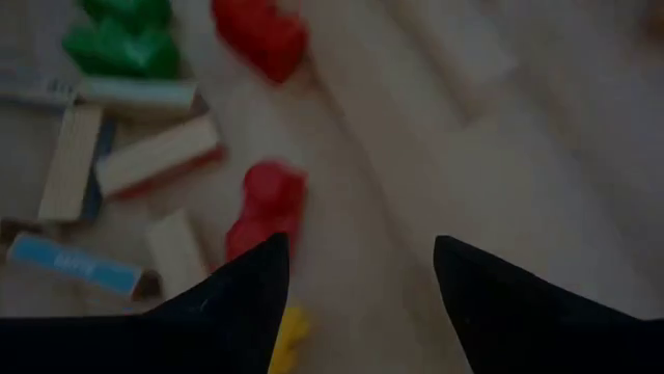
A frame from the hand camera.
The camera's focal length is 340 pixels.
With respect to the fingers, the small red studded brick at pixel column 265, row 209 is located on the left.
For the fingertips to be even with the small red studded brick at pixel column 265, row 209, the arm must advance 7.2 cm.
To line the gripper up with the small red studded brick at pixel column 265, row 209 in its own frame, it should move 4.9 cm to the left and 2.0 cm down.
